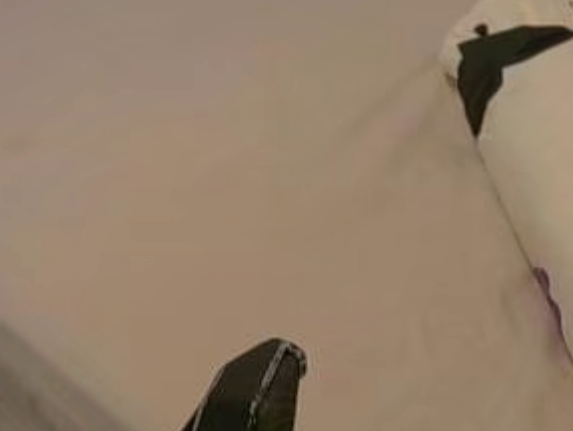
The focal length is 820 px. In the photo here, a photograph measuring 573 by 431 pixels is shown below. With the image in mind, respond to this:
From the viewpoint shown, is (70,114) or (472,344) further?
(70,114)

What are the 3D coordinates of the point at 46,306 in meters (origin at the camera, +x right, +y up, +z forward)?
(-0.194, -0.076, 0.701)

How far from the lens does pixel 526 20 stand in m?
0.797

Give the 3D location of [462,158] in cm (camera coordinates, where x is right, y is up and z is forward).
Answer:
(15.9, 5.0, 73.8)

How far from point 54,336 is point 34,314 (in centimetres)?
3.3

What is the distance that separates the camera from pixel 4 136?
0.892m

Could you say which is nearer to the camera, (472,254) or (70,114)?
(472,254)

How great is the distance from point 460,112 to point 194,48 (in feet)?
1.047

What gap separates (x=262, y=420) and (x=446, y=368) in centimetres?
51.2

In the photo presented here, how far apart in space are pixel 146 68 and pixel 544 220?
1.641ft

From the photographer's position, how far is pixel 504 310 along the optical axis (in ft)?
1.995

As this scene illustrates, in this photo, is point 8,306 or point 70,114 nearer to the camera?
point 8,306

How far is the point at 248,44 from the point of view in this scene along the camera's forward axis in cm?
93.3

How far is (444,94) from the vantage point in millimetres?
810

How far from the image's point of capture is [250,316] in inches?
25.35

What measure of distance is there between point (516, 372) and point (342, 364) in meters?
0.125

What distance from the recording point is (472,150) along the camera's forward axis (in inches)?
29.36

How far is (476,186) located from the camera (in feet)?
2.325

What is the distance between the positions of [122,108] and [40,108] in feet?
0.306

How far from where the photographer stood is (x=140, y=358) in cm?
64.0

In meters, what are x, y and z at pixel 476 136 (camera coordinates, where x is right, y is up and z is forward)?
(0.172, 0.071, 0.742)
